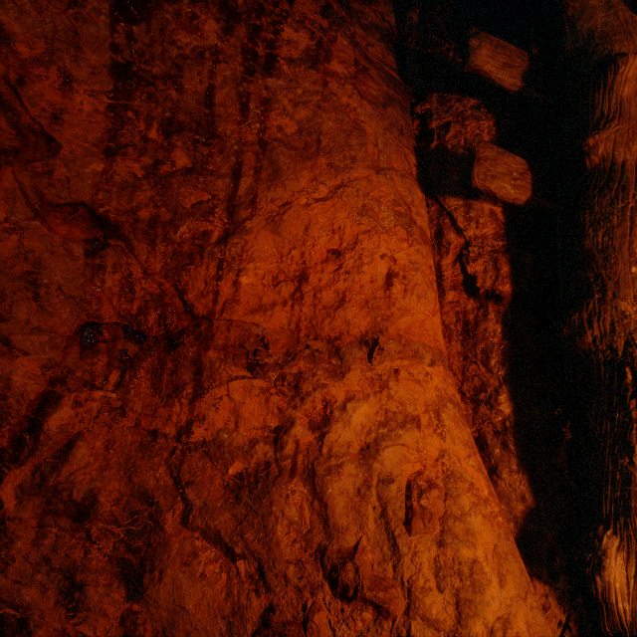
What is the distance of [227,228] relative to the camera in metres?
1.44

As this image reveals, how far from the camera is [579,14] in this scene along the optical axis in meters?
1.55

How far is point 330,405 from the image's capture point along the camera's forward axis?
1.32m

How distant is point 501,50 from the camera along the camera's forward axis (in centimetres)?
170

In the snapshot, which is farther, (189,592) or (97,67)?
(97,67)

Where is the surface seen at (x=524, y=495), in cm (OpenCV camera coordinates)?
(84, 72, 130)

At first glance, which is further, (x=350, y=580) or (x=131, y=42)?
(x=131, y=42)

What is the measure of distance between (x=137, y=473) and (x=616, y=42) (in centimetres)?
276

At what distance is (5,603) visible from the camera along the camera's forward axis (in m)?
1.13

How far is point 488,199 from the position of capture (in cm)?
168

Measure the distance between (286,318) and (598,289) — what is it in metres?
1.25

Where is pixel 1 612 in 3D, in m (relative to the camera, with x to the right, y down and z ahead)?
(-1.12, 1.04, 1.12)

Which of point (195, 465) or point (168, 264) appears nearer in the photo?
point (195, 465)

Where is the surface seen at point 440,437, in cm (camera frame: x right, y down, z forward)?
(48, 47, 126)

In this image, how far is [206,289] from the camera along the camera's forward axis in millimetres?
1387

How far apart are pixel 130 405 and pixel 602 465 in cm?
180

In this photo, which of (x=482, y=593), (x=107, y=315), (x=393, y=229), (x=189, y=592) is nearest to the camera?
(x=482, y=593)

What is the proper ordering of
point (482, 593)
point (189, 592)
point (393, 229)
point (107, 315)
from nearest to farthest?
1. point (482, 593)
2. point (189, 592)
3. point (107, 315)
4. point (393, 229)

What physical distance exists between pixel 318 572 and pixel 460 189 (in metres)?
1.84

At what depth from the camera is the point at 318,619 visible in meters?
1.04

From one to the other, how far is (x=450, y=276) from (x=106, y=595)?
193 cm

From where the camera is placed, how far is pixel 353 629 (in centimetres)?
101

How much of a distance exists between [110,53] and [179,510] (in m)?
1.93
